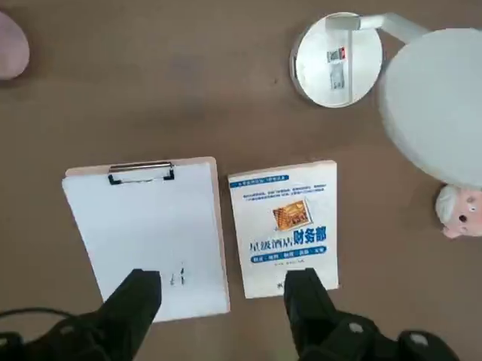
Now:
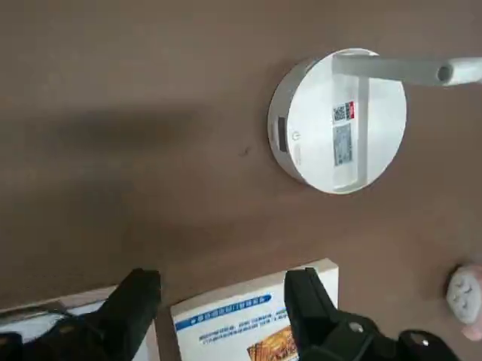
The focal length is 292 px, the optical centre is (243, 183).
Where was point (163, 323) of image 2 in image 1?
[223, 185]
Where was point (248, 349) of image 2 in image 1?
[274, 211]
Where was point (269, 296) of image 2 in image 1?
[287, 176]
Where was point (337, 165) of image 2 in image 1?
[332, 89]
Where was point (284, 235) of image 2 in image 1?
[300, 139]
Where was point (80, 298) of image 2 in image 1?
[179, 161]
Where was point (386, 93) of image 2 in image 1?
[366, 41]
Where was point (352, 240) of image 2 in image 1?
[351, 149]
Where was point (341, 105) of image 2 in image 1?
[335, 50]
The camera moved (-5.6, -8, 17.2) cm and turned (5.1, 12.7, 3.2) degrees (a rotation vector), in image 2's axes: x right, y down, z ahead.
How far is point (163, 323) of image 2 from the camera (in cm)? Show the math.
Same point in image 1: (223, 185)
Lens distortion: small
With the camera's turn undone = (223, 185) rotated by (-5.1, -12.7, -3.2) degrees = (156, 215)
Parallax in y = 215 - 323 = -108 px
Pixels from centre = 215 - 183 = 32 px
Depth = (focal length × move down - pixels from centre × move ahead) / parallax = (292 × (-8) - 32 × 17.2) / (-108) = (-2336 - 550.4) / (-108) = -2886.4 / (-108) = 26.7 cm
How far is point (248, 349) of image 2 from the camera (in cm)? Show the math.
Same point in image 1: (274, 211)
Lens distortion: small
With the camera's turn undone = (274, 211) rotated by (-5.1, -12.7, -3.2) degrees = (211, 238)
Parallax in y = 238 - 349 = -111 px
Pixels from centre = 238 - 183 = 55 px
Depth = (focal length × move down - pixels from centre × move ahead) / parallax = (292 × (-8) - 55 × 17.2) / (-111) = (-2336 - 946) / (-111) = -3282 / (-111) = 29.6 cm
